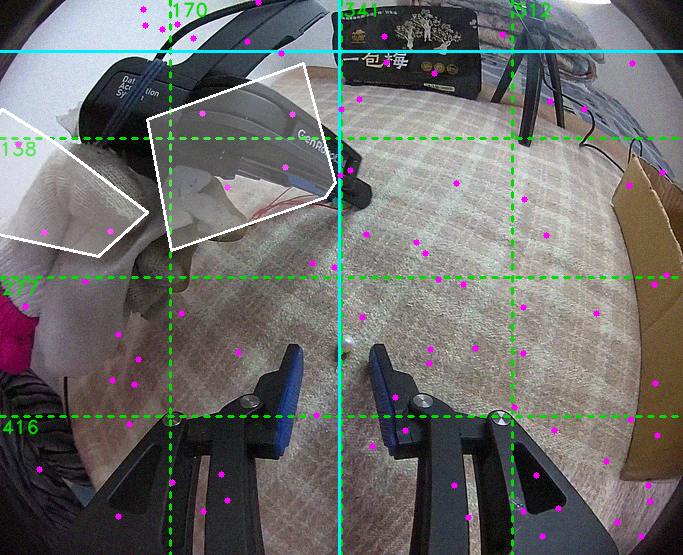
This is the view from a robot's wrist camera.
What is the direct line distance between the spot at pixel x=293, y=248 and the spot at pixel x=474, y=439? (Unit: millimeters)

around 152 millimetres

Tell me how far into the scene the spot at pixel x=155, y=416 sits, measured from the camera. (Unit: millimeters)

around 131 millimetres

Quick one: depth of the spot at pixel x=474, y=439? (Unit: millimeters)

around 62 millimetres

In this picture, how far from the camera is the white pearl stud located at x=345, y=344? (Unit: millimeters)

around 132 millimetres

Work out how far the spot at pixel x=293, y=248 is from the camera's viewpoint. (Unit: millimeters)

around 176 millimetres

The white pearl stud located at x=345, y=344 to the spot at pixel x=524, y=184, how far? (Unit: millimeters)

around 197 millimetres

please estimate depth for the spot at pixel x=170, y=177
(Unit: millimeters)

around 90 millimetres

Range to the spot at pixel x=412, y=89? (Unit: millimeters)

around 307 millimetres

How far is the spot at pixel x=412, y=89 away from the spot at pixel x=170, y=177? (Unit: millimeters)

around 381 millimetres

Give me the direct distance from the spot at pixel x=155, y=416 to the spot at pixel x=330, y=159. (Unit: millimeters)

around 189 millimetres

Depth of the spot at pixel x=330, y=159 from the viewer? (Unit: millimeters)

around 106 millimetres

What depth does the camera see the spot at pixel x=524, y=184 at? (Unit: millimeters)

around 169 millimetres

